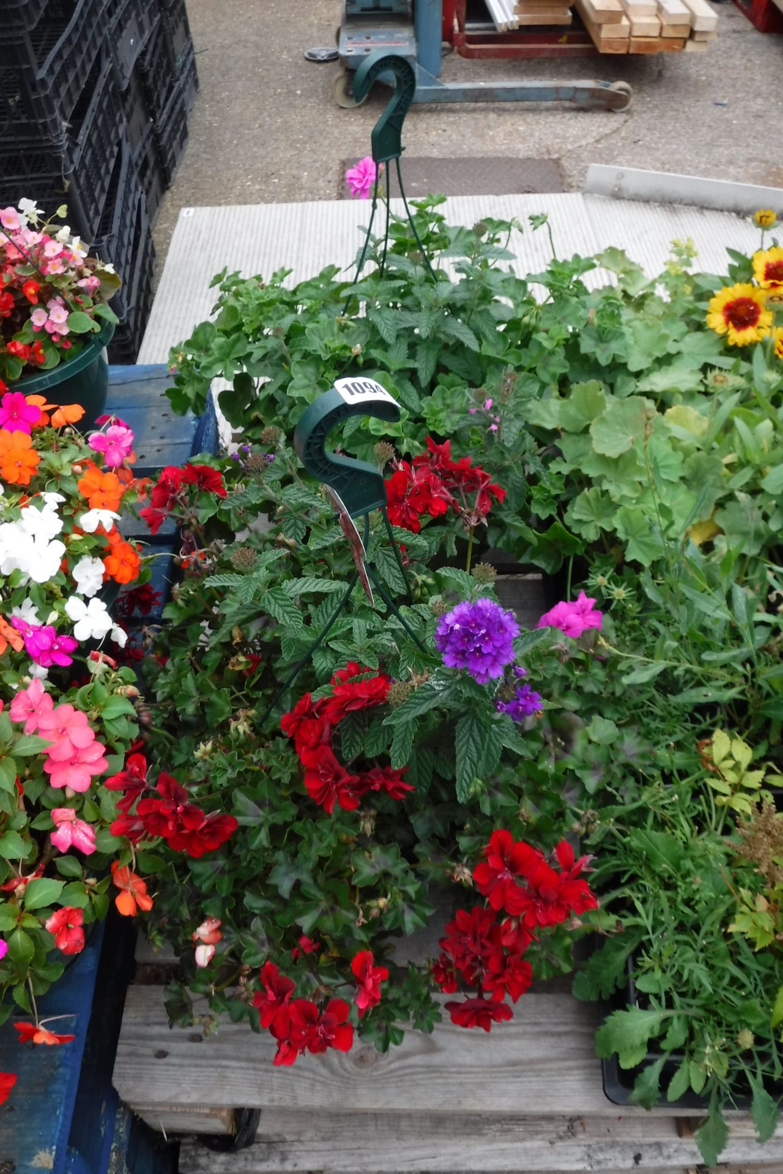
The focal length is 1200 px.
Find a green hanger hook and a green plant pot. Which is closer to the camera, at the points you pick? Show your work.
Green hanger hook: pixel (396, 103), depth: about 159.9 cm
Green plant pot: pixel (76, 380), depth: about 178.0 cm
Compare the depths: 159.9 < 178.0
Closer to the camera: green hanger hook
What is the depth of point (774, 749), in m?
1.578
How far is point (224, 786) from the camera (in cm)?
142.8
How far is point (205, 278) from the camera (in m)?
2.613
